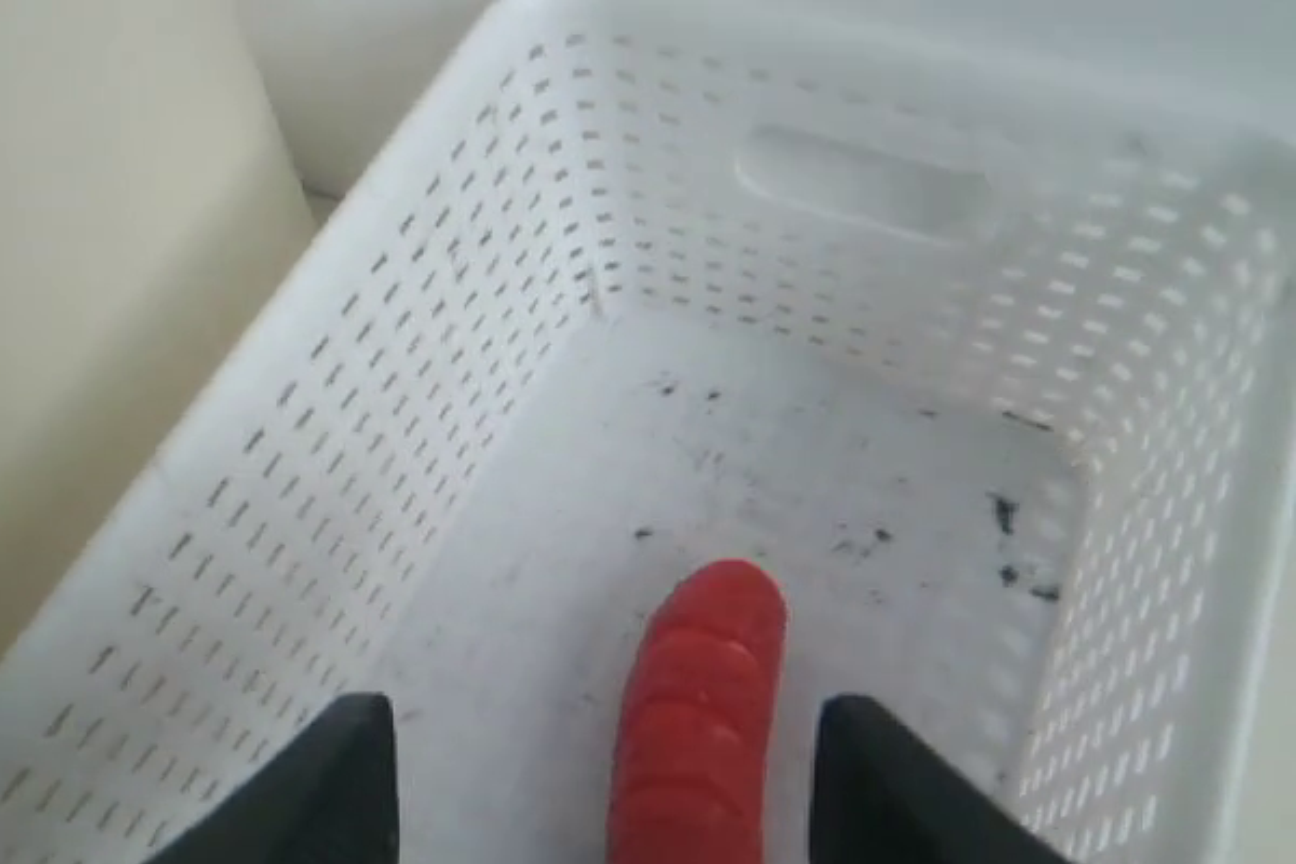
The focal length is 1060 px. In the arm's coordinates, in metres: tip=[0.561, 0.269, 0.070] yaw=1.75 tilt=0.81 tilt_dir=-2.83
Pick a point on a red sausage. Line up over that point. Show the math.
Red sausage: at (696, 757)
Where the gripper would land: (653, 845)
Error right in the image ≈ 0.009 m
Error up in the image ≈ 0.015 m
Image right, in the arm's axes = (cos(yaw), sin(yaw)) = (cos(1.75), sin(1.75)) = (-0.178, 0.984)
Image up, in the arm's axes = (-sin(yaw), cos(yaw)) = (-0.984, -0.178)
Move = error right × image right + error up × image up = 0.009 × (-0.178, 0.984) + 0.015 × (-0.984, -0.178) = (-0.016, 0.006) m
Target = tip + move = (0.561, 0.269) + (-0.016, 0.006) = (0.545, 0.275) m
Length of the move = √((-0.016)² + 0.006²) = 0.017 m
Lined up before moving (within 0.02 m)? 0.017 < 0.02, so yes
